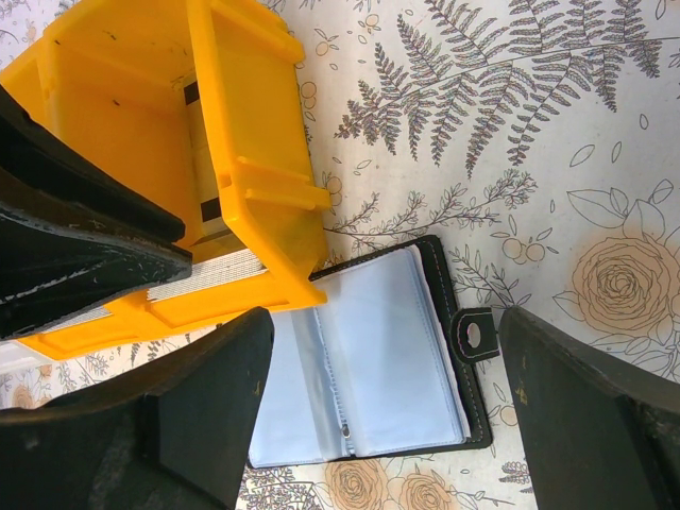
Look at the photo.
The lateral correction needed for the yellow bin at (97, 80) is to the left.
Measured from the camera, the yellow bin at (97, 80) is twenty-six centimetres away.
